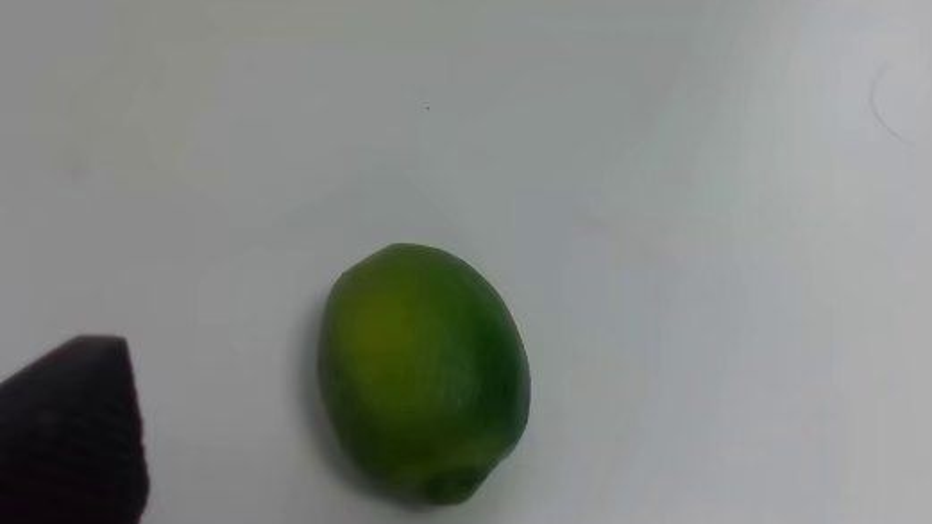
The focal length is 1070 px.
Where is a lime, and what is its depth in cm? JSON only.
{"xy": [424, 369], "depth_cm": 31.9}
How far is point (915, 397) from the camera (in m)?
0.359
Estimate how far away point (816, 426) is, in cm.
35.3
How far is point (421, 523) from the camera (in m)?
0.334
